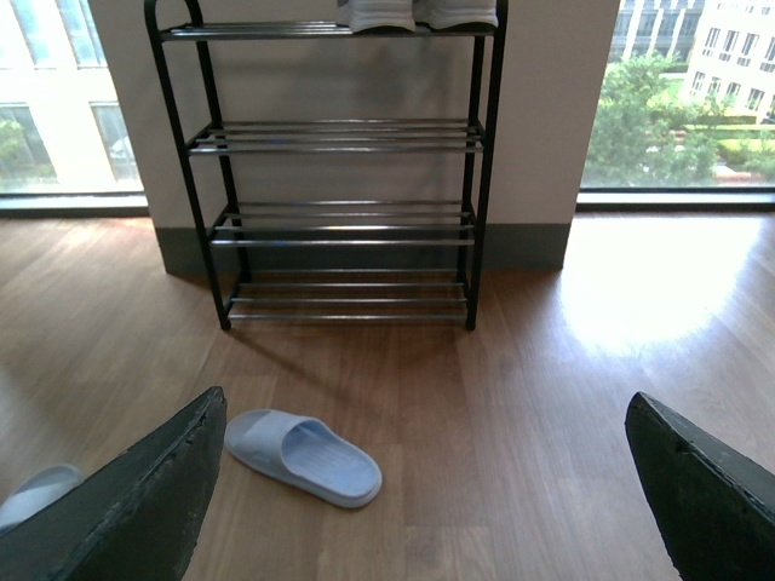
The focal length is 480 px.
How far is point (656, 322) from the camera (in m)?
0.989
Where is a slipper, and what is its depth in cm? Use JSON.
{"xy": [292, 448], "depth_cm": 68.8}
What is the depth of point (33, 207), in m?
1.380
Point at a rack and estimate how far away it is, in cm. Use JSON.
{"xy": [248, 224], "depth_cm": 109.4}
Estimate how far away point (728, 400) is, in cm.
80.0
